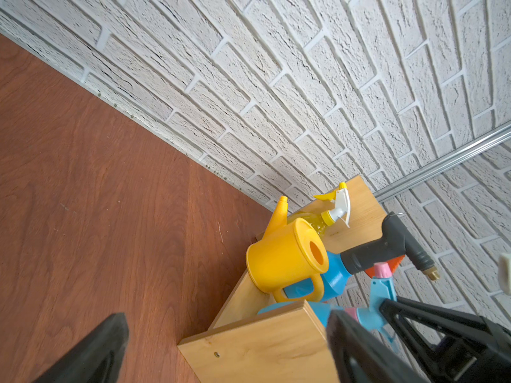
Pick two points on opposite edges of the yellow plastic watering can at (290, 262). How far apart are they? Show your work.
Physical size ≈ 13.5 cm
Edges: (271, 293), (313, 228)
Apparent size = √((313 - 271)² + (293 - 228)²) = 77 px
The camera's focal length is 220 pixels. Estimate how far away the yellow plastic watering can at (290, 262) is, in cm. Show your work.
Distance from the camera = focal length · physical size / apparent size = 220 · 13.5 / 77 = 38.6 cm
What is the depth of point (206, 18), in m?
0.406
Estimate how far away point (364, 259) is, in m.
0.388
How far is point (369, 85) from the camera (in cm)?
51.1
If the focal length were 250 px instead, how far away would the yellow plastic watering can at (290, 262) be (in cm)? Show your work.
Distance from the camera = focal length · physical size / apparent size = 250 · 13.5 / 77 = 43.8 cm
